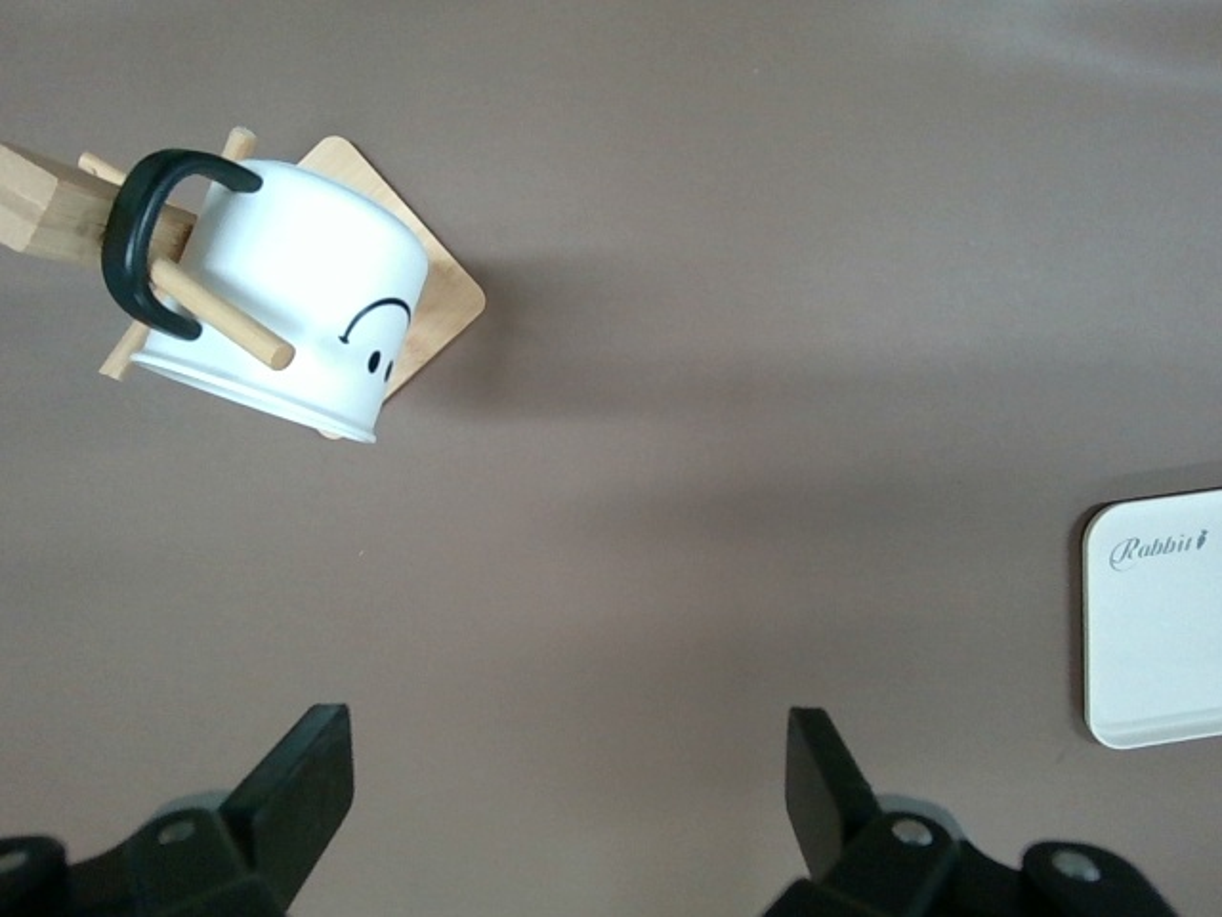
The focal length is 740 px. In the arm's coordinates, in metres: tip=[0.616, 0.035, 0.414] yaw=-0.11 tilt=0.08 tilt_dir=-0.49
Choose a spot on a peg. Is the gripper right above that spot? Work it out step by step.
Peg: at (222, 318)
Where the gripper would land: (566, 485)
Offset right in the image ≈ -0.104 m
Offset up in the image ≈ 0.103 m
Image right, in the arm's axes = (cos(yaw), sin(yaw)) = (cos(-0.11), sin(-0.11)) = (0.994, -0.110)
Image up, in the arm's axes = (-sin(yaw), cos(yaw)) = (0.110, 0.994)
Move = offset right × image right + offset up × image up = -0.104 × (0.994, -0.110) + 0.103 × (0.110, 0.994) = (-0.092, 0.114) m
Target = tip + move = (0.616, 0.035) + (-0.092, 0.114) = (0.524, 0.149) m
Distance to move = √((-0.092)² + 0.114²) = 0.146 m
Lined up (within 0.02 m)? 0.146 ≥ 0.02, so no
